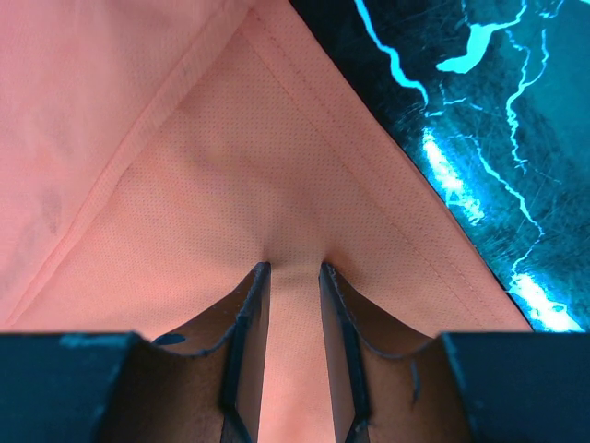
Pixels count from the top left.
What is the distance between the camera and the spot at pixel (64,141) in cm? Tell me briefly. Roughly 13.9 cm.
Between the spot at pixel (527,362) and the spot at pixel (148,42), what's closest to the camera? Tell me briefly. The spot at pixel (527,362), by the look of it.
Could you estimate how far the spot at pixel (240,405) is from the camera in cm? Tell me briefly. Around 7.2 cm.
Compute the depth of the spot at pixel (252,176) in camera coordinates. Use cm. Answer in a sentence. I'd say 13.4 cm.
